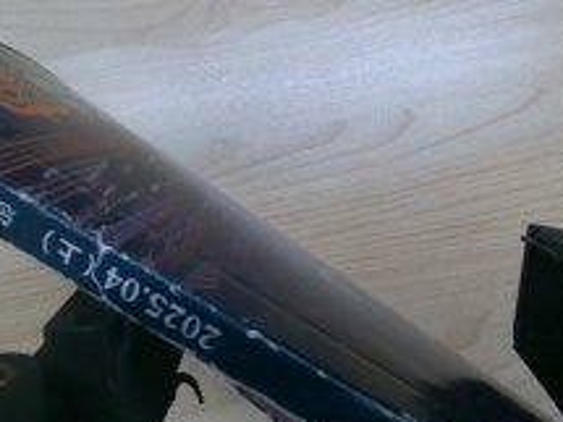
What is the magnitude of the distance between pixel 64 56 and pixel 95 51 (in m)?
0.013

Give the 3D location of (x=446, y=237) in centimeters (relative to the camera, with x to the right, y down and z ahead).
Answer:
(7.5, 1.2, 25.5)

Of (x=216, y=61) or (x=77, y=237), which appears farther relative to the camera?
(x=216, y=61)

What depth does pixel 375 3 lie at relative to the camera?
265mm

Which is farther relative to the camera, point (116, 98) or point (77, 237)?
point (116, 98)

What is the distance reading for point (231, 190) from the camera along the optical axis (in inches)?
9.84

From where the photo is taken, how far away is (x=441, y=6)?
26.8 cm

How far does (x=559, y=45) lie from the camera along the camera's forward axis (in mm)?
270

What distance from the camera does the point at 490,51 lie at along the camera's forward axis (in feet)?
0.877

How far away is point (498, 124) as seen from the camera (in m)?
0.263

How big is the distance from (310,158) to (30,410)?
0.202 m

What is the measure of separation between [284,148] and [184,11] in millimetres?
75

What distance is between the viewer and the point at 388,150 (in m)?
0.258

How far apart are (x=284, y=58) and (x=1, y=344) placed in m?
0.172

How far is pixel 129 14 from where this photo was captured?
256 mm

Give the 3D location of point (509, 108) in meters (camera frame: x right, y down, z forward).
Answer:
(0.107, -0.048, 0.265)

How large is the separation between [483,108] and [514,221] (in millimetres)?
54

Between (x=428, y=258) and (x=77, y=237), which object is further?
(x=428, y=258)

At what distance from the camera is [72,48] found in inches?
9.91

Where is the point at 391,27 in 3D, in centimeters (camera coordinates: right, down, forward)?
(5.1, -8.5, 26.5)

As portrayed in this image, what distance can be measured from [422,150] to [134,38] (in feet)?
0.452
